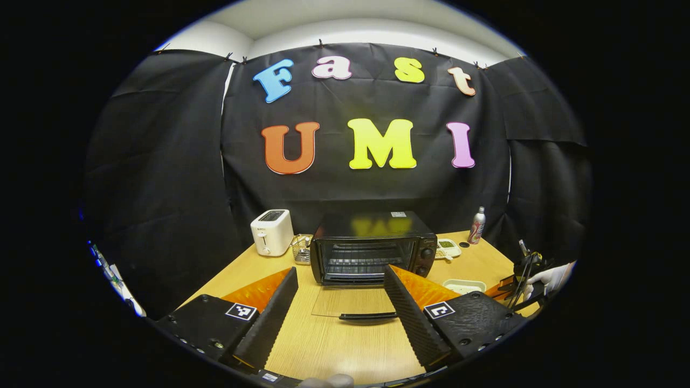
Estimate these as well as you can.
<question>the compartment dish at (447, 248) vs point (404, 155), which is further away</question>
<answer>Point (404, 155).</answer>
<question>Give me the range from the camera to the bottle at (476, 225).</question>
<answer>52.5cm.</answer>
<question>Identify the one closer to the camera: point (416, 296) or the white toaster at (272, 231).</question>
<answer>Point (416, 296).</answer>
<question>Give the 3D distance separating the bottle at (476, 225) and the compartment dish at (447, 248).</question>
<answer>16.4cm.</answer>
